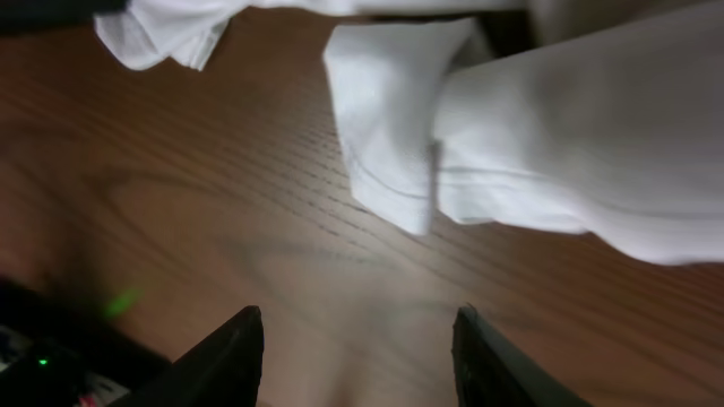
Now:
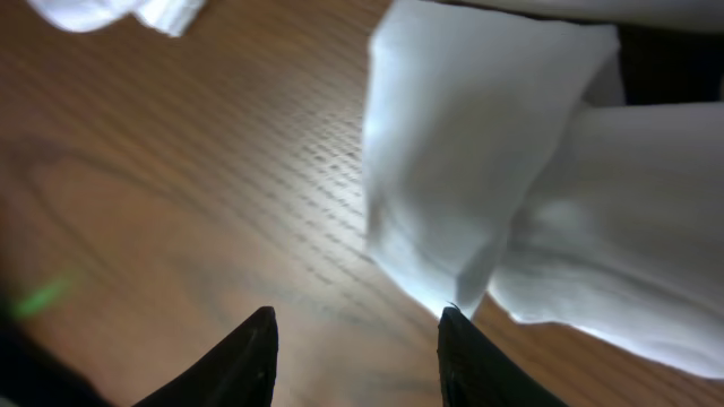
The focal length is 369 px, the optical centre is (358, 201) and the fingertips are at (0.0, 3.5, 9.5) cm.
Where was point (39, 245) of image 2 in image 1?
[119, 253]
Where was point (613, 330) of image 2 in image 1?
[517, 215]
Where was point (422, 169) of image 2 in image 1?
[368, 130]
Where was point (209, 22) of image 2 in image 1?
[221, 58]
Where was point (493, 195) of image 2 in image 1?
[410, 137]
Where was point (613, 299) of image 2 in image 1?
[508, 191]
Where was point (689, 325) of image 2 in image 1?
[555, 196]
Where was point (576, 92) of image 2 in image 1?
[443, 66]
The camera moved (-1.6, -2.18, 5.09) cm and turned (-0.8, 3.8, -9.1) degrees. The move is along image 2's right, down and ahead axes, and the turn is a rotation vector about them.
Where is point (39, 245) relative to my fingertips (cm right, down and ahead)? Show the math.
Same point in image 1: (119, 253)
Lens distortion: small
Corrected for the turn = (119, 253) rotated by (0.8, -3.8, 9.1) degrees = (78, 208)
Disparity in x = 78 − 39 = 39 px
Pixels from centre = 78 − 358 = -280 px
Depth = (focal length × move right − pixels from centre × move ahead) / disparity = (369 × (-1.6) − (-280) × 5.09) / 39 = (-590.4 − (-1425.2)) / 39 = 834.8 / 39 = 21.4 cm
Right of the camera ≈ -18.8 cm
Down from the camera ≈ 2.6 cm
From the fingertips = (right, down, depth) − fingertips = (-18.8, 2.6, 21.4) − (0.0, 3.5, 9.5) = (-18.8, -0.9, 11.9) cm
Between the fingers? no
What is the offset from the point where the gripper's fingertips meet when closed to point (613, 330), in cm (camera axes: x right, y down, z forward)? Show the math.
Same point in image 1: (517, 215)
Lens distortion: small
Corrected for the turn = (517, 215) rotated by (0.8, -3.8, 9.1) degrees = (485, 232)
Disparity in x = 485 − 613 = -128 px
Pixels from centre = 485 − 358 = 127 px
Depth = (focal length × move right − pixels from centre × move ahead) / disparity = (369 × (-1.6) − 127 × 5.09) / (-128) = (-590.4 − 646.43) / (-128) = -1236.83 / (-128) = 9.7 cm
Right of the camera = (x − centre x) × depth / focal length = (613 − 358) × 9.7 / 369 = 6.7 cm
Down from the camera = (y − centre y) × depth / focal length = (330 − 201) × 9.7 / 369 = 3.4 cm
From the fingertips = (right, down, depth) − fingertips = (6.7, 3.4, 9.7) − (0.0, 3.5, 9.5) = (6.7, -0.1, 0.2) cm
Between the fingers? no
